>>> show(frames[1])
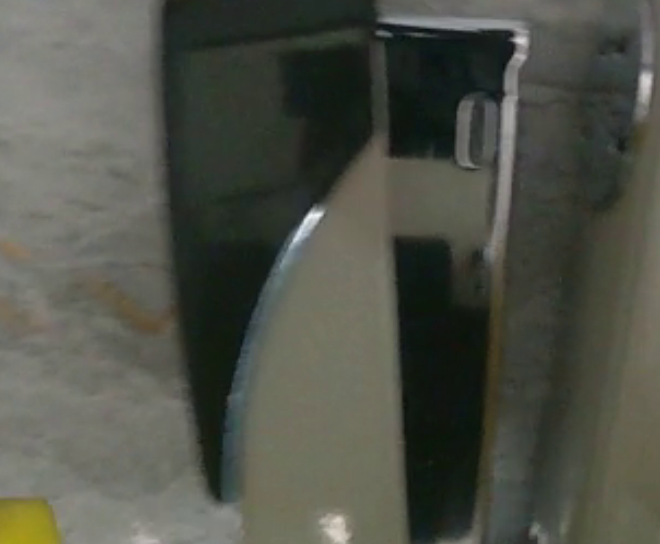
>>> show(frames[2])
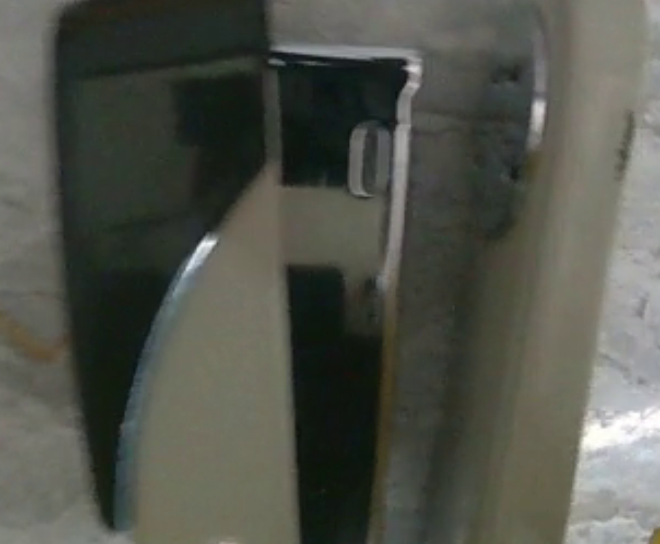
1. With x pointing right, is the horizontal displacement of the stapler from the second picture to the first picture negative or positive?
positive
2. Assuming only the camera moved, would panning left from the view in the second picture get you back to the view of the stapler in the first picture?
yes
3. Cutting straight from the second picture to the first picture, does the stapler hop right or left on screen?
right
